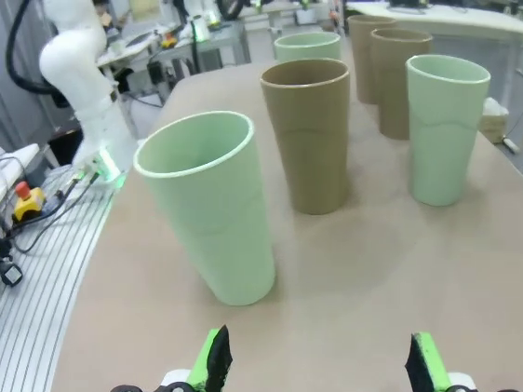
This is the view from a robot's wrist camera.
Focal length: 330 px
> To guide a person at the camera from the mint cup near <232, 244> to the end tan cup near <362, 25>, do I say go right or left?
right
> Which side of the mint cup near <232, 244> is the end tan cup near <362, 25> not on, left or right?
left
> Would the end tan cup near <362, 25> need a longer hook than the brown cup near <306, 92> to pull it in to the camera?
yes
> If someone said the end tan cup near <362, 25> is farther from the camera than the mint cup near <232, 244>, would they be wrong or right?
right
